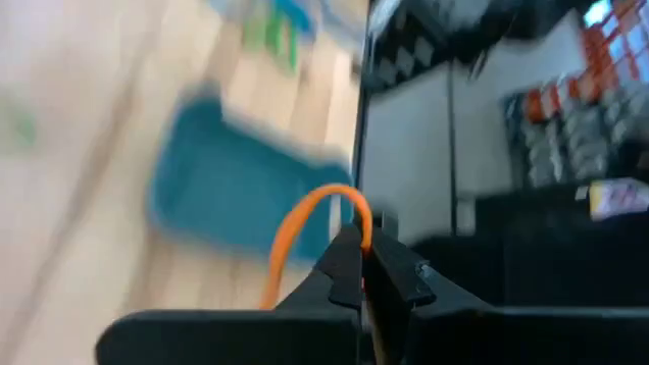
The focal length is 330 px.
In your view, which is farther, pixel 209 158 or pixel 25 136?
pixel 209 158

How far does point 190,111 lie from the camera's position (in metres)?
0.222

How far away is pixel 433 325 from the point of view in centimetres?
4.9

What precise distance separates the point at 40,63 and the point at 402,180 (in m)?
1.798

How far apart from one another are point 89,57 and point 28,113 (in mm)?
57

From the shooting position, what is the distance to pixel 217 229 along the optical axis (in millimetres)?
262

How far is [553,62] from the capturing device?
300.5 cm

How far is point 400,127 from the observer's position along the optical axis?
6.586ft

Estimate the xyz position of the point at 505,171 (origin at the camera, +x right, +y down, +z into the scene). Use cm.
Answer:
(165.7, -9.7, 299.6)

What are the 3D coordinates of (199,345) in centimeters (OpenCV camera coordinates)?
(-1.4, 1.8, 3.6)

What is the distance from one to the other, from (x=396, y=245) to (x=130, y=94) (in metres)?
0.241

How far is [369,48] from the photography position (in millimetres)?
472

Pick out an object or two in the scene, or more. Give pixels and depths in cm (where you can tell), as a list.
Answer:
- orange rubber band [290,226]
- blue basket [238,188]: 28.3 cm

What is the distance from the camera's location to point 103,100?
232mm

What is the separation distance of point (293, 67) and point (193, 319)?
1.172ft

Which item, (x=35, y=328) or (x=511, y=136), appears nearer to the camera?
(x=35, y=328)

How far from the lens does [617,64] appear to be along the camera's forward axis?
106.09 inches

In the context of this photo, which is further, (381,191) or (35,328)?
(381,191)
